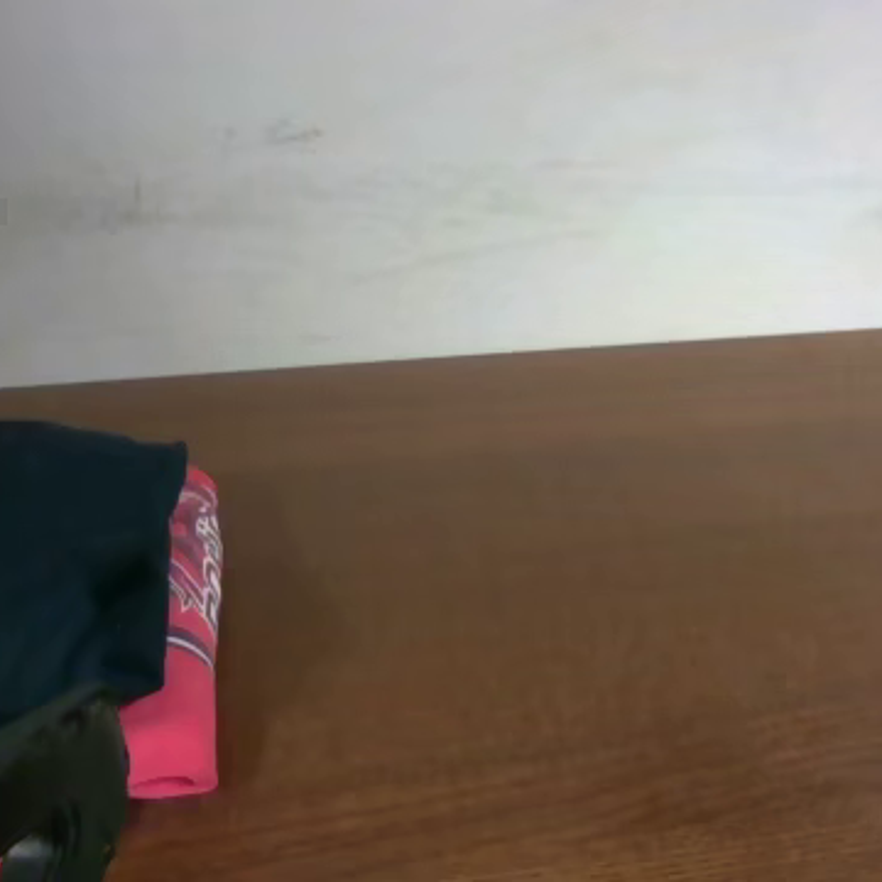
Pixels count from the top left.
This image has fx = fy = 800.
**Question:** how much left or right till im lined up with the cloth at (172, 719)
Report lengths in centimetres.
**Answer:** left: 11.6

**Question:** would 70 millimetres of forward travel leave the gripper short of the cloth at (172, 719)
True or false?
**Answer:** true

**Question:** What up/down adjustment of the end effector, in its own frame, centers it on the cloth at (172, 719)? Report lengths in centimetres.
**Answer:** down: 13.1

